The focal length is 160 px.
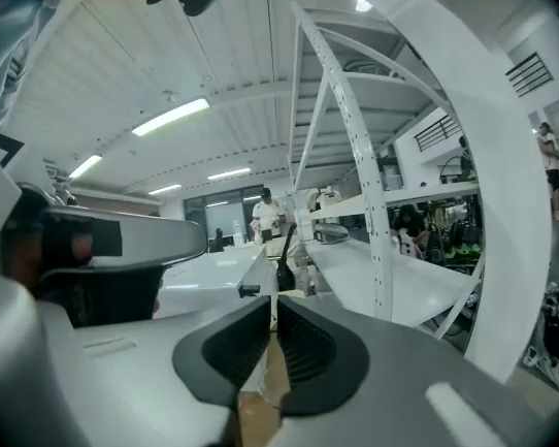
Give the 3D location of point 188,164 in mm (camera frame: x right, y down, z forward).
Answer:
(-2360, -1517, 3560)

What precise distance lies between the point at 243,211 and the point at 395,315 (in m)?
5.24

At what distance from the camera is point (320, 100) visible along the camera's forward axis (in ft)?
1.56

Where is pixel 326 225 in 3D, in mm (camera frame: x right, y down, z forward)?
(555, 25, 1808)

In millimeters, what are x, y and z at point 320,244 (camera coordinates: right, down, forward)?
(490, 249, 1844)

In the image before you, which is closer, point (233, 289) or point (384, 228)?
point (233, 289)

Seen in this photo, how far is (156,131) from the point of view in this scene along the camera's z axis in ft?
6.64

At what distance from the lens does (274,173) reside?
537.3 centimetres

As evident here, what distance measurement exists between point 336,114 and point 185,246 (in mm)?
756

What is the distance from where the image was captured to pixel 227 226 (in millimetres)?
5307

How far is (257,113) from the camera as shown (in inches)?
88.65

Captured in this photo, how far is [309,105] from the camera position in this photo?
100.6cm

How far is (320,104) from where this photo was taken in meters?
0.49

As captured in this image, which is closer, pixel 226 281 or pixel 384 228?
pixel 226 281

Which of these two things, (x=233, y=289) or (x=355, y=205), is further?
(x=355, y=205)

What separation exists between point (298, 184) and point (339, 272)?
45.17 inches

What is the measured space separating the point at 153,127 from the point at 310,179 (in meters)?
2.14

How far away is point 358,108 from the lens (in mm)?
311

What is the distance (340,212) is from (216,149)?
11.517ft

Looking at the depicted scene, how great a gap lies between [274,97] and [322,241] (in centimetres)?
216.4

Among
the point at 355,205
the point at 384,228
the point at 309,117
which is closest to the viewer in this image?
the point at 384,228

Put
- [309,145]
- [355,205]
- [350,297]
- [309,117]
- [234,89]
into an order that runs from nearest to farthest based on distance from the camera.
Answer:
[355,205], [350,297], [309,145], [309,117], [234,89]

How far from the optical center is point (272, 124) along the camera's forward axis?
8.675ft
